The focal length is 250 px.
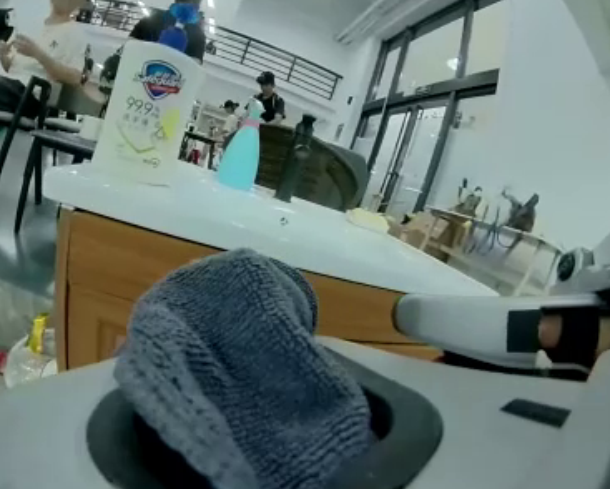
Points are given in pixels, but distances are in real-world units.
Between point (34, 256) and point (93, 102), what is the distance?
3.626 feet

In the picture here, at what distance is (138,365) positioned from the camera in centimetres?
6.6

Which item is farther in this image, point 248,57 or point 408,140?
point 248,57

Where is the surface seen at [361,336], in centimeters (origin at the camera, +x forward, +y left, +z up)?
(30.5, -7.0, -11.3)

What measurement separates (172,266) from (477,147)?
355.2 cm

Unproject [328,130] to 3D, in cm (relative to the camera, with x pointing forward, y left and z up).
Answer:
(548.7, -59.6, 261.2)

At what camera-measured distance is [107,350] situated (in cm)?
21.2

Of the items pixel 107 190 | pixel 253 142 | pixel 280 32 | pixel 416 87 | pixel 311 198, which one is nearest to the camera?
pixel 107 190

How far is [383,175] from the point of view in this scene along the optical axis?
166.79 inches

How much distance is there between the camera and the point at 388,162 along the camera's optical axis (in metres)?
4.190

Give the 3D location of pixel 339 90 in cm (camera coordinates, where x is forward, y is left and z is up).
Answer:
(526.8, -92.0, 354.8)

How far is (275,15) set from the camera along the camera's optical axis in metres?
4.215

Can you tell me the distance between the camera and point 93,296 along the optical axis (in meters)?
0.186

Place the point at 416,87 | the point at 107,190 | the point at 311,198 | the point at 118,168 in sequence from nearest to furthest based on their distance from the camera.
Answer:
the point at 107,190 < the point at 118,168 < the point at 311,198 < the point at 416,87

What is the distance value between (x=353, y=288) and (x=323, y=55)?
640.2 centimetres

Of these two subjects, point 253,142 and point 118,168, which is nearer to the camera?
point 118,168

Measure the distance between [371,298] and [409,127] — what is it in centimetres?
437.0

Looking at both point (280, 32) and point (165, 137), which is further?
point (280, 32)

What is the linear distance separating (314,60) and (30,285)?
6328 millimetres

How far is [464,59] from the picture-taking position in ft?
9.393

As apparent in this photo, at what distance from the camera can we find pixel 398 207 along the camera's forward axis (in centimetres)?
381.3

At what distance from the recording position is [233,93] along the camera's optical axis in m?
4.717

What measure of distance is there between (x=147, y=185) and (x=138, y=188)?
2.3 cm
